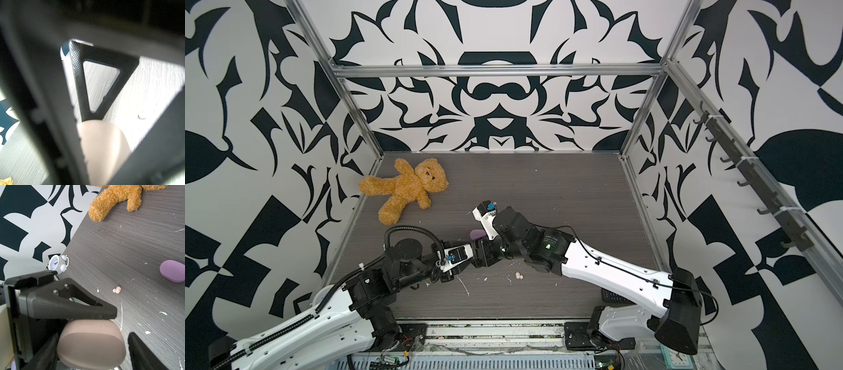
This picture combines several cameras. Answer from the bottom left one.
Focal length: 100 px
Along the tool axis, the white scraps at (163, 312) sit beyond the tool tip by 12.9 cm.
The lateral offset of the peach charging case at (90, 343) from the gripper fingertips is 0.2 cm to the left.
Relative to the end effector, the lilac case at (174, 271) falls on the right.
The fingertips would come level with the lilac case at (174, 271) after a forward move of 16.1 cm.
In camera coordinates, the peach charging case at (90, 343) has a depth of 8.1 cm.
